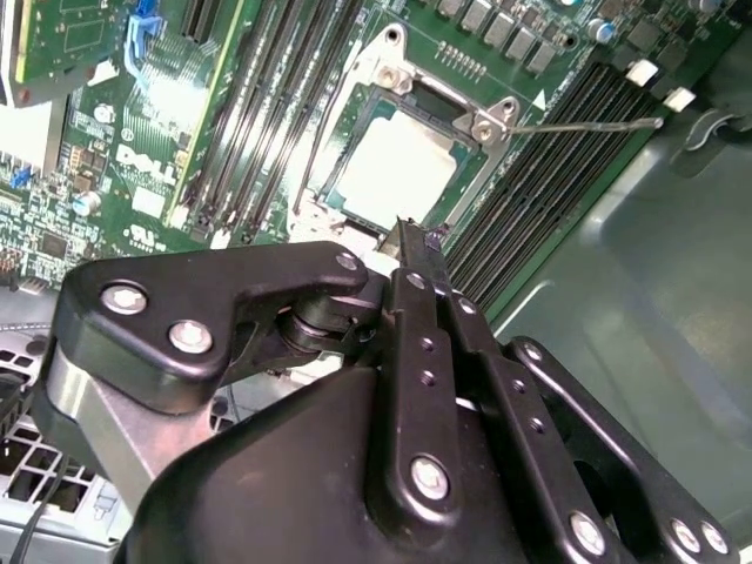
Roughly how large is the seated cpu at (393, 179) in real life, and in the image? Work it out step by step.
True size ≈ 4.8 cm
Endpoints: (370, 220), (424, 127)
Size in pixels = √((424 - 370)² + (220 - 127)²) = 108 px
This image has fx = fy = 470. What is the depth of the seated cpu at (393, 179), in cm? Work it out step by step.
Depth = focal length · true size / size in pixels = 470 · 4.8 / 108 = 20.9 cm
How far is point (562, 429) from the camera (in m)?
0.11
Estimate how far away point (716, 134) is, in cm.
17.7
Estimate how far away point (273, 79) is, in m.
0.19
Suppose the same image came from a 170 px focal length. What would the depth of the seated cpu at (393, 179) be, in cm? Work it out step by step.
Depth = focal length · true size / size in pixels = 170 · 4.8 / 108 = 7.6 cm
